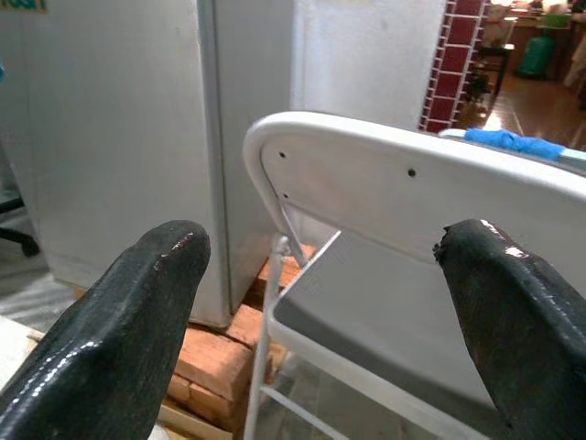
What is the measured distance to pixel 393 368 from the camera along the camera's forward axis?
0.464 metres

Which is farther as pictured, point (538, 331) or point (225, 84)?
point (225, 84)

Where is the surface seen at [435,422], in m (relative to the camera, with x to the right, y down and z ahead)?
(0.171, 0.247, 0.439)

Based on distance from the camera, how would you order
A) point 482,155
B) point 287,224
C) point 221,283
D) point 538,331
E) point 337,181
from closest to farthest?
1. point 538,331
2. point 482,155
3. point 337,181
4. point 287,224
5. point 221,283

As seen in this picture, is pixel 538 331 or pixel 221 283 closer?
pixel 538 331

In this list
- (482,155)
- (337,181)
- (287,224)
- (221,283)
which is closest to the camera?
(482,155)

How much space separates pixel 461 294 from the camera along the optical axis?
90 mm

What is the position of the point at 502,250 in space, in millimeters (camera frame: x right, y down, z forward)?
(45, 7, 78)

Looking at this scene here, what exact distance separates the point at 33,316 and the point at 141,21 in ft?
2.994

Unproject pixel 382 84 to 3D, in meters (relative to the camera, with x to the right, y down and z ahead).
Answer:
(0.201, -0.294, 0.829)

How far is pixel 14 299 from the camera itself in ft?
3.544

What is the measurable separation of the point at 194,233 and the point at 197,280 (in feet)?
0.043

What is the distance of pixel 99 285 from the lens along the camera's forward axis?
6.6cm

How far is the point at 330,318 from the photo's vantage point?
52.8 centimetres

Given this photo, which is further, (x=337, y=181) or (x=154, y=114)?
(x=154, y=114)

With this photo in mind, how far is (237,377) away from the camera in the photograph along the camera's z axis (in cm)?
71.5

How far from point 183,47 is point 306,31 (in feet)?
1.288

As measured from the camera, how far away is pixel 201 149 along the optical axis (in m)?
0.581

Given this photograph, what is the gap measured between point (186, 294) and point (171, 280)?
0.011 metres

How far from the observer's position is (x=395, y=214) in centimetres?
36.8

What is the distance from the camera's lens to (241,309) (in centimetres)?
82.9

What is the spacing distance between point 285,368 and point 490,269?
2.949 feet

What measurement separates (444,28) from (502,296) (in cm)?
81.8
